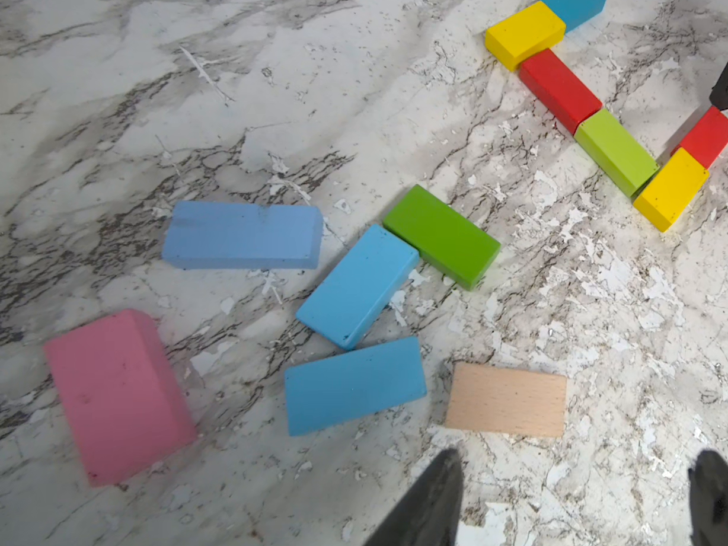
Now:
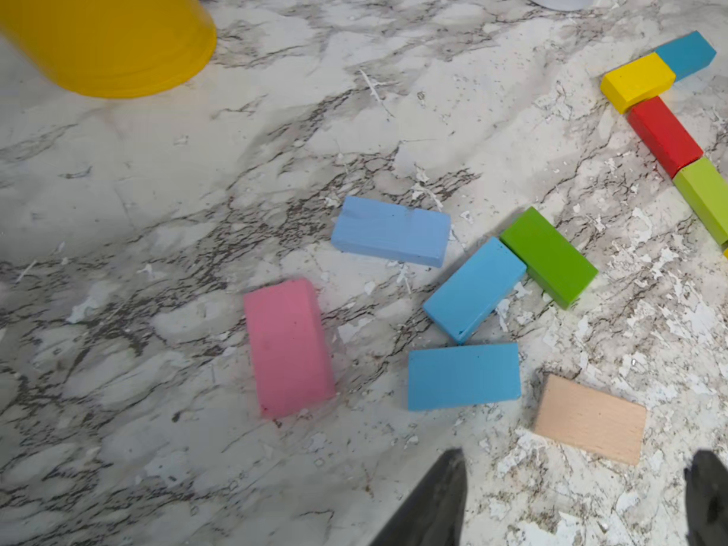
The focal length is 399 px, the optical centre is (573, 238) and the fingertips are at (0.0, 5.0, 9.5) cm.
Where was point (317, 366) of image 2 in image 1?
[164, 409]
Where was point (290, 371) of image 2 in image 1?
[127, 423]
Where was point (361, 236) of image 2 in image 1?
[205, 248]
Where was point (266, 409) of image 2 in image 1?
[96, 475]
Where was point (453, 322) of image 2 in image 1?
[335, 328]
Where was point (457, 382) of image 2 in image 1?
[350, 392]
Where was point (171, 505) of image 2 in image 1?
out of view
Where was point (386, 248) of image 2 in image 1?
[240, 257]
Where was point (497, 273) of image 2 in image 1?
[383, 264]
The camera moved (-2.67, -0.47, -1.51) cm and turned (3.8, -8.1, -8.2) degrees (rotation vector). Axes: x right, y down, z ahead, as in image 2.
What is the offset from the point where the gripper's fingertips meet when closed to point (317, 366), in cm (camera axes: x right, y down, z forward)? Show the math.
Match in image 1: (164, 409)
Lens distortion: small
With the camera's turn undone = (164, 409) rotated by (-3.8, 8.1, 8.2) degrees = (239, 367)
Parallax in x = 239 − 317 = -78 px
Pixels from centre = 239 − 573 = -334 px
Depth = (focal length × move right − pixels from centre × move ahead) ÷ parallax = (399 × (-2.67) − (-334) × (-1.51)) ÷ (-78) = (-1065.33 − 504.34) ÷ (-78) = -1569.67 ÷ (-78) = 20.1 cm
Right of the camera ≈ -13.0 cm
Down from the camera ≈ 6.0 cm
From the fingertips = (right, down, depth) − fingertips = (-13.0, 6.0, 20.1) − (0.0, 5.0, 9.5) = (-13.0, 1.0, 10.6) cm
Between the fingers? no
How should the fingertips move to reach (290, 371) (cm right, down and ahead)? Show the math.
Match in image 1: (127, 423)
Lens distortion: small
With the camera's turn undone = (127, 423) rotated by (-3.8, 8.1, 8.2) degrees = (208, 373)
Parallax in x = 208 − 290 = -82 px
Pixels from centre = 208 − 573 = -365 px
Depth = (focal length × move right − pixels from centre × move ahead) ÷ parallax = (399 × (-2.67) − (-365) × (-1.51)) ÷ (-82) = (-1065.33 − 551.15) ÷ (-82) = -1616.48 ÷ (-82) = 19.7 cm
Right of the camera ≈ -14.0 cm
Down from the camera ≈ 6.1 cm
From the fingertips = (right, down, depth) − fingertips = (-14.0, 6.1, 19.7) − (0.0, 5.0, 9.5) = (-14.0, 1.1, 10.2) cm
Between the fingers? no
